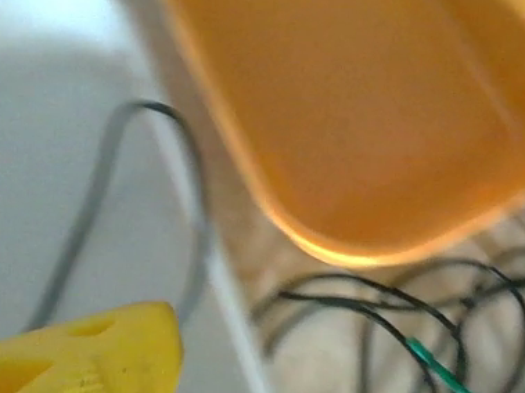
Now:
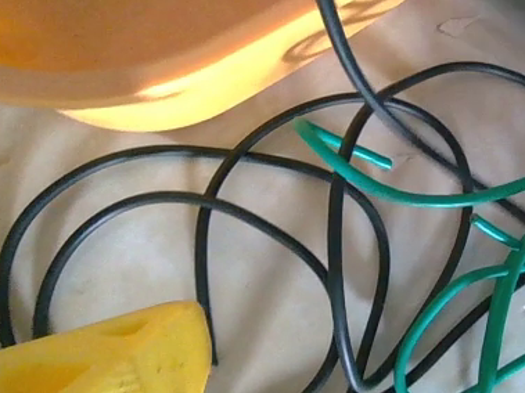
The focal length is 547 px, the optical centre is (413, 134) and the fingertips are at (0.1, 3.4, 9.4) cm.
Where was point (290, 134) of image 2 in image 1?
[424, 284]
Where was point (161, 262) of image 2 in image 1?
[341, 350]
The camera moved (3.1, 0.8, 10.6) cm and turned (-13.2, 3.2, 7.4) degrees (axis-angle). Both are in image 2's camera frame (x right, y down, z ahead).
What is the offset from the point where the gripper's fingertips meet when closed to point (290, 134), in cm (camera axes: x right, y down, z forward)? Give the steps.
Same point in image 1: (424, 284)
Lens distortion: small
With the camera's turn undone = (424, 284) rotated by (13.2, -3.2, -7.4) degrees = (404, 154)
Shift in x = 404 - 290 = 114 px
Pixels from centre = 404 - 413 = -9 px
Depth = (focal length * move right - pixels from centre * move ahead) / shift = (547 * 3.1 - (-9) * 10.6) / 114 = (1695.7 - (-95.4)) / 114 = 1791.1 / 114 = 15.7 cm
Right of the camera = (x - centre x) * depth / focal length = (290 - 413) * 15.7 / 547 = -3.5 cm
Down from the camera = (y - centre y) * depth / focal length = (134 - 134) * 15.7 / 547 = 0.0 cm
Offset = (right, down, depth) - fingertips = (-3.5, 0.0, 15.7) - (0.1, 3.4, 9.4) = (-3.6, -3.4, 6.3) cm
Would closing now pinch that exact spot? no
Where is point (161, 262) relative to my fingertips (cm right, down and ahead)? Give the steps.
Same point in image 1: (341, 350)
Lens distortion: small
With the camera's turn undone = (341, 350) rotated by (13.2, -3.2, -7.4) degrees = (334, 224)
Shift in x = 334 - 161 = 173 px
Pixels from centre = 334 - 413 = -79 px
Depth = (focal length * move right - pixels from centre * move ahead) / shift = (547 * 3.1 - (-79) * 10.6) / 173 = (1695.7 - (-837.4)) / 173 = 2533.1 / 173 = 14.6 cm
Right of the camera = (x - centre x) * depth / focal length = (161 - 413) * 14.6 / 547 = -6.7 cm
Down from the camera = (y - centre y) * depth / focal length = (262 - 134) * 14.6 / 547 = 3.4 cm
Offset = (right, down, depth) - fingertips = (-6.7, 3.4, 14.6) - (0.1, 3.4, 9.4) = (-6.8, 0.0, 5.2) cm
Would closing now pinch that exact spot? no
